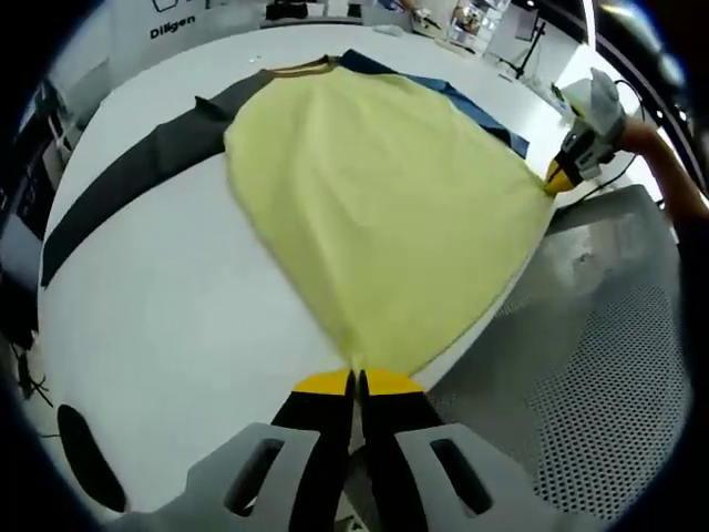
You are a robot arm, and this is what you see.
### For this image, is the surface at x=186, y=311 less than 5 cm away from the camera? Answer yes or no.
No

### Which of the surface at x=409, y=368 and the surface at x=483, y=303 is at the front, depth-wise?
The surface at x=409, y=368

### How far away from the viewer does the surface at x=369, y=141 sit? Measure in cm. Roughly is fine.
Approx. 21 cm

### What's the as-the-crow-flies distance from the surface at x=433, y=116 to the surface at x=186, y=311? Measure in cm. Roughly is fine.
Approx. 35 cm

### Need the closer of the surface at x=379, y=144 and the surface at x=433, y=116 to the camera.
The surface at x=379, y=144

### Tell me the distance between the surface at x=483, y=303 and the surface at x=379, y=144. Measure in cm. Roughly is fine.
Approx. 17 cm

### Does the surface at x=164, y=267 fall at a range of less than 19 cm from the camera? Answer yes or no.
Yes

